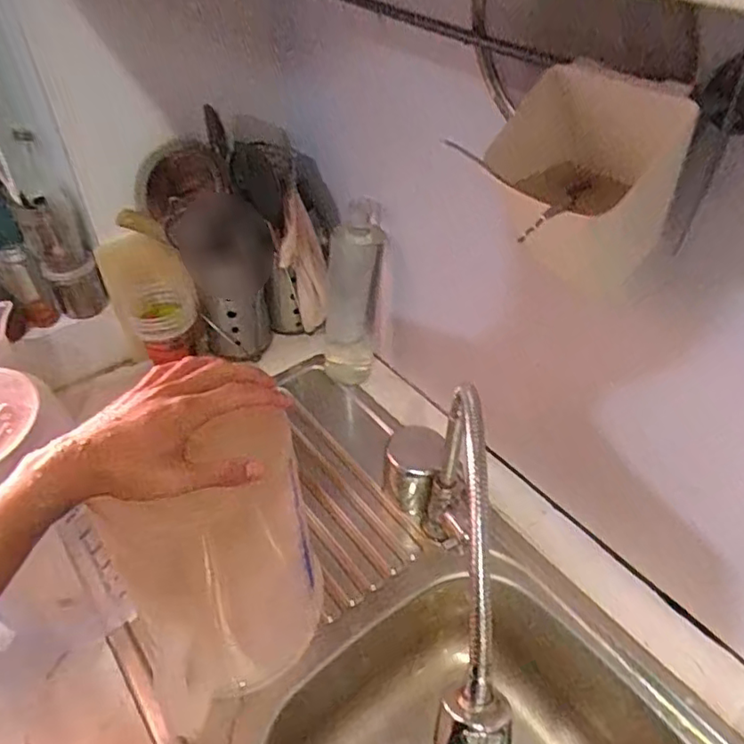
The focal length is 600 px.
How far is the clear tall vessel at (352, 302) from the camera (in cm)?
84.0
